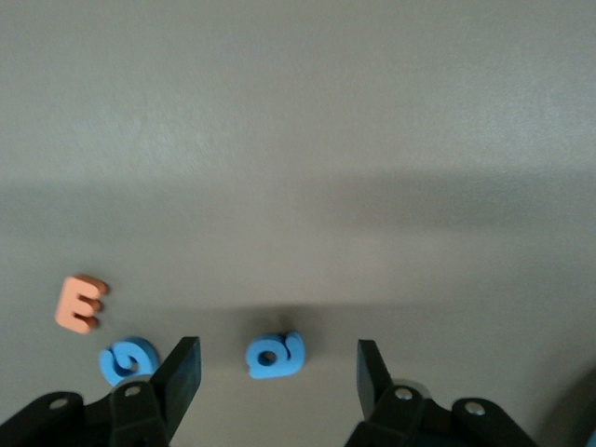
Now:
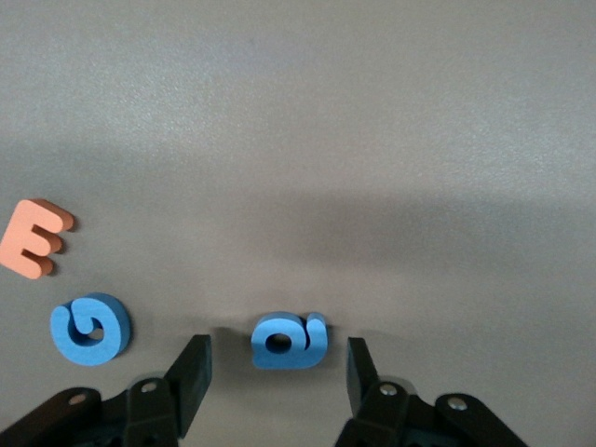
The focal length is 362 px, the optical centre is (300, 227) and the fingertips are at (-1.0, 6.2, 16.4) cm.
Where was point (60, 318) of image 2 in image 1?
[105, 359]
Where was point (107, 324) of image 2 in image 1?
[140, 359]
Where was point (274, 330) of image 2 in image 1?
[261, 349]
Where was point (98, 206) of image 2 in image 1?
[121, 271]
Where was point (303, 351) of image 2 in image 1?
[286, 362]
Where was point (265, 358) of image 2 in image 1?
[259, 370]
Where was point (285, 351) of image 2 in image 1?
[272, 364]
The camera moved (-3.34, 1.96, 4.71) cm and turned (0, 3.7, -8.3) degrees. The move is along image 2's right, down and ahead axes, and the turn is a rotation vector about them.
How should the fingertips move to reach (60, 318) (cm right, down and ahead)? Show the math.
In image 1: (105, 359)
Lens distortion: small
Without the rotation = (105, 359) rotated by (0, -3.7, 8.3) degrees = (56, 332)
Shift in y = 332 − 318 = 14 px
Pixels from centre = 332 − 227 = 105 px
Depth = (focal length × move down − pixels from centre × move ahead) ÷ shift = (362 × 1.96 − 105 × 4.71) ÷ 14 = (709.52 − 494.55) ÷ 14 = 214.97 ÷ 14 = 15.4 cm
Right of the camera ≈ -10.4 cm
Down from the camera ≈ 3.9 cm
Offset = (right, down, depth) − fingertips = (-10.4, 3.9, 15.4) − (-1.0, 6.2, 16.4) = (-9.4, -2.3, -1.0) cm
Between the fingers? no
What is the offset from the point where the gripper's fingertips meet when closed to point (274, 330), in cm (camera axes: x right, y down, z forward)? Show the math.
In image 1: (261, 349)
Lens distortion: small
Without the rotation = (261, 349) rotated by (0, -3.7, 8.3) degrees = (220, 342)
Shift in x = 220 − 274 = -54 px
Pixels from centre = 220 − 300 = -80 px
Depth = (focal length × move right − pixels from centre × move ahead) ÷ shift = (362 × (-3.34) − (-80) × 4.71) ÷ (-54) = (-1209.08 − (-376.8)) ÷ (-54) = -832.28 ÷ (-54) = 15.4 cm
Right of the camera = (x − centre x) × depth ÷ focal length = (274 − 300) × 15.4 ÷ 362 = -1.1 cm
Down from the camera = (y − centre y) × depth ÷ focal length = (330 − 227) × 15.4 ÷ 362 = 4.4 cm
Offset = (right, down, depth) − fingertips = (-1.1, 4.4, 15.4) − (-1.0, 6.2, 16.4) = (-0.1, -1.8, -1.0) cm
Between the fingers? no
